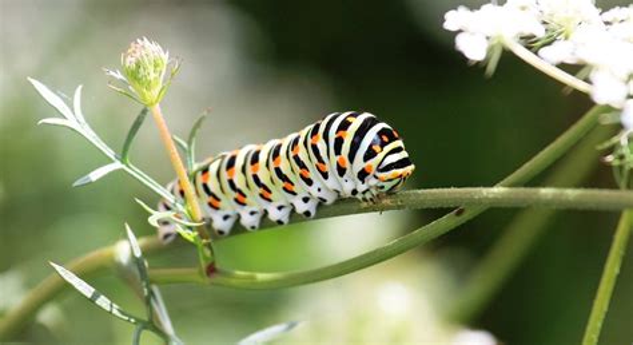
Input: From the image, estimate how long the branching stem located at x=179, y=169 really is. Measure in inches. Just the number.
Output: 0.9
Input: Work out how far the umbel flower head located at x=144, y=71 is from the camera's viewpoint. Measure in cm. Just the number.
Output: 25.3
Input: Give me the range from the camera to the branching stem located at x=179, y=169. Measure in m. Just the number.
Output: 0.257
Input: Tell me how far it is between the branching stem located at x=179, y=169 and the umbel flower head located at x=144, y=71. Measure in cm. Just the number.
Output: 1.6
